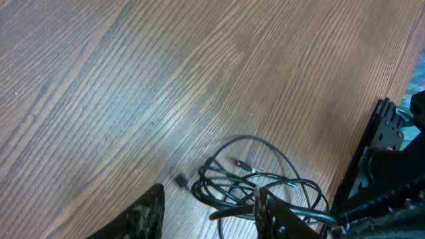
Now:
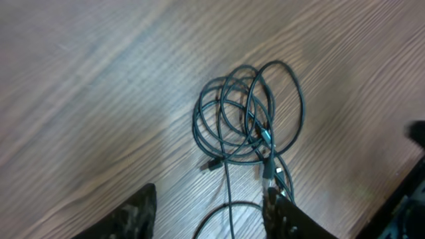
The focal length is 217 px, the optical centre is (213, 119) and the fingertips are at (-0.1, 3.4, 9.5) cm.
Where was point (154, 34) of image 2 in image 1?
[97, 63]
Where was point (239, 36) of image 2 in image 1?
[174, 46]
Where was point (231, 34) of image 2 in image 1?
[167, 46]
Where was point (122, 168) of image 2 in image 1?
[96, 186]
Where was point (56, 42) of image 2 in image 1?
[9, 90]
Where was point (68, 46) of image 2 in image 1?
[19, 90]
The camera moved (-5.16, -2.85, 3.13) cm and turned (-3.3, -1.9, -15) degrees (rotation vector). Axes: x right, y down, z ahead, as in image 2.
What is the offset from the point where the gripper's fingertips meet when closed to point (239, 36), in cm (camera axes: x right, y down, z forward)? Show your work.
Same point in image 1: (174, 46)
Lens distortion: small
Corrected for the turn = (174, 46) rotated by (3.3, 1.9, 15) degrees = (203, 25)
Parallax in x = 203 - 239 = -36 px
Pixels from centre = 203 - 213 = -10 px
Depth = (focal length * move right - pixels from centre * move ahead) / parallax = (217 * (-5.16) - (-10) * 3.13) / (-36) = (-1119.72 - (-31.3)) / (-36) = -1088.42 / (-36) = 30.2 cm
Right of the camera ≈ 3.7 cm
Down from the camera ≈ -11.8 cm
From the fingertips = (right, down, depth) - fingertips = (3.7, -11.8, 30.2) - (-0.1, 3.4, 9.5) = (3.8, -15.2, 20.7) cm
Between the fingers? no
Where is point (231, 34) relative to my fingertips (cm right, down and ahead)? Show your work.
Same point in image 1: (167, 46)
Lens distortion: small
Corrected for the turn = (167, 46) rotated by (3.3, 1.9, 15) degrees = (196, 24)
Parallax in x = 196 - 231 = -35 px
Pixels from centre = 196 - 213 = -17 px
Depth = (focal length * move right - pixels from centre * move ahead) / parallax = (217 * (-5.16) - (-17) * 3.13) / (-35) = (-1119.72 - (-53.21)) / (-35) = -1066.51 / (-35) = 30.5 cm
Right of the camera = (x - centre x) * depth / focal length = (231 - 213) * 30.5 / 217 = 2.5 cm
Down from the camera = (y - centre y) * depth / focal length = (34 - 119) * 30.5 / 217 = -11.9 cm
From the fingertips = (right, down, depth) - fingertips = (2.5, -11.9, 30.5) - (-0.1, 3.4, 9.5) = (2.6, -15.3, 21.0) cm
Between the fingers? no
